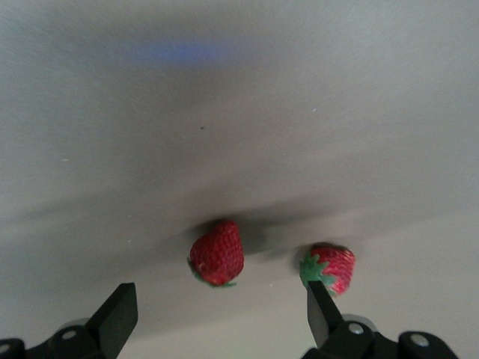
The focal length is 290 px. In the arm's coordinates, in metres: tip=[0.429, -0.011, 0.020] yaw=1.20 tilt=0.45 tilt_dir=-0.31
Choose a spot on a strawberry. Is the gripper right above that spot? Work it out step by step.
Strawberry: at (217, 257)
Spot straight below the gripper: (222, 277)
Error right in the picture ~ -0.003 m
Error up in the picture ~ 0.011 m
Picture right, in the arm's axes = (cos(yaw), sin(yaw)) = (cos(1.20), sin(1.20)) = (0.362, 0.932)
Picture up, in the arm's axes = (-sin(yaw), cos(yaw)) = (-0.932, 0.362)
Move = error right * picture right + error up * picture up = -0.003 * (0.362, 0.932) + 0.011 * (-0.932, 0.362) = (-0.011, 0.001) m
Goal = tip + move = (0.429, -0.011) + (-0.011, 0.001) = (0.418, -0.010) m
Length of the move = sqrt((-0.011)**2 + 0.001**2) = 0.011 m
Lined up (within 0.02 m)? 0.011 < 0.02, so yes
